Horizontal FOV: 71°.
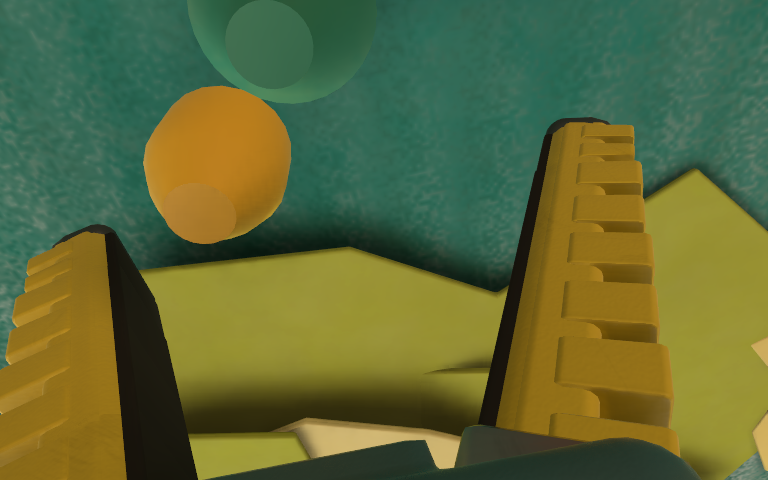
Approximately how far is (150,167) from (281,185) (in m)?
0.02

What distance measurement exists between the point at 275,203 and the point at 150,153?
2.0 centimetres

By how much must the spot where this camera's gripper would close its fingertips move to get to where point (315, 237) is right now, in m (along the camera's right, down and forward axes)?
(-0.034, 0.003, 0.223)

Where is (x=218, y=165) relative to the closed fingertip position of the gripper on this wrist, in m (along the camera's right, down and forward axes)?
(-0.011, -0.005, -0.065)

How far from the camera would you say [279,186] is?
85 millimetres

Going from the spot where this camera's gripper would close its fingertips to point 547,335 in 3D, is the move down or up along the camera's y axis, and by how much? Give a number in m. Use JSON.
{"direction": "down", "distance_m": 0.018}

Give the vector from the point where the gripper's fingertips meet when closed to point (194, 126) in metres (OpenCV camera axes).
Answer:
(-0.015, -0.011, -0.063)

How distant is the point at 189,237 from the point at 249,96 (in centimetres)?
2.6

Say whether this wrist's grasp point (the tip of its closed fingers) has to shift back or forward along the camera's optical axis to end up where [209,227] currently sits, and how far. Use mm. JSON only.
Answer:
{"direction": "back", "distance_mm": 63}

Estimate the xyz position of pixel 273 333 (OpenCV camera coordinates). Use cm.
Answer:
(-7.7, 6.5, 37.4)

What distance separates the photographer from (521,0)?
0.939ft

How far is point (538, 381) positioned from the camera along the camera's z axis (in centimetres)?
6.8

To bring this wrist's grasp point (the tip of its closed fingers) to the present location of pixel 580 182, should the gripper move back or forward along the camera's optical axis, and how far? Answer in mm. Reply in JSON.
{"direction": "back", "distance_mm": 38}

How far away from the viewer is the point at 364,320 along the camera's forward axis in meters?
0.38

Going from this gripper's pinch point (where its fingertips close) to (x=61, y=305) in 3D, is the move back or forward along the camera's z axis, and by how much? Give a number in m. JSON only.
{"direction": "back", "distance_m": 0.034}

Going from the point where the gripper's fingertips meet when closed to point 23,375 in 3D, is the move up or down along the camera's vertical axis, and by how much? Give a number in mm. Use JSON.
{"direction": "down", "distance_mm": 28}

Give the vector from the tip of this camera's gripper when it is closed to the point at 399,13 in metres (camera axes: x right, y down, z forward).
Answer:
(0.021, -0.115, 0.146)

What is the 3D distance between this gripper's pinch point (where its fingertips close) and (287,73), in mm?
47

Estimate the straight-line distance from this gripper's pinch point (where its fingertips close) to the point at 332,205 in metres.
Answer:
0.21

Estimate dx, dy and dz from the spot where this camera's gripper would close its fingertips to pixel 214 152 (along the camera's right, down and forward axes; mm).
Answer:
(-11, -7, -64)
